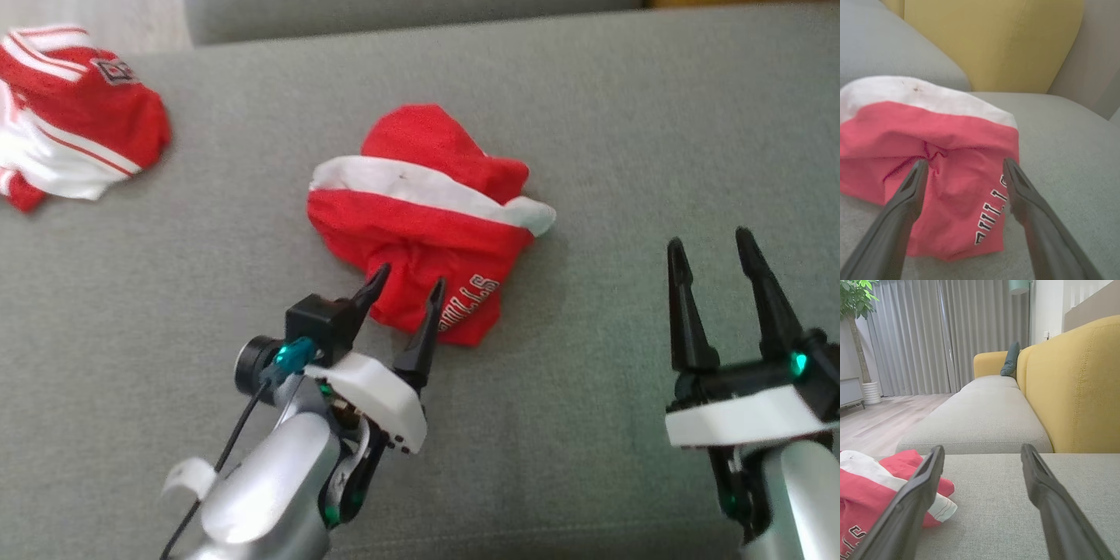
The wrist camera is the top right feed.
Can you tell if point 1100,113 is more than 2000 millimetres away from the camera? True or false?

False.

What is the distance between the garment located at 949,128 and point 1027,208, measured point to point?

It comes to 80 millimetres.

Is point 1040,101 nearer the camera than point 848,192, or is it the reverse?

Point 848,192 is the nearer one.

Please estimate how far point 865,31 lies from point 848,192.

Just about 692 millimetres.

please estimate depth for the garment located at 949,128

The camera is 135 millimetres from the garment located at 949,128.

